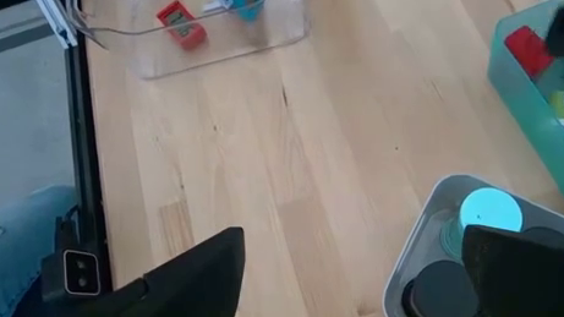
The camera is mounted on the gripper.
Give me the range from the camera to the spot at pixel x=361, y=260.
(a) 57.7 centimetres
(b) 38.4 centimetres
b
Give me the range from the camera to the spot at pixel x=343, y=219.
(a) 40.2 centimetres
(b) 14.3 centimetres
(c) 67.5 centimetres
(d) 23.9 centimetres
a
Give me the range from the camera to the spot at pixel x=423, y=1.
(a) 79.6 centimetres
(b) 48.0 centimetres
b
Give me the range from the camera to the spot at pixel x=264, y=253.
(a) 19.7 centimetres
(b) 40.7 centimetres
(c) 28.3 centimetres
b
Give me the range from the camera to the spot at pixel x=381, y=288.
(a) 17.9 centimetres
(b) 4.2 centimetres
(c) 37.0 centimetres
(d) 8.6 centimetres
c
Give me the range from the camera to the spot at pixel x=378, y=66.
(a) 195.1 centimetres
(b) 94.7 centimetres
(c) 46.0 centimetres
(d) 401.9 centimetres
c
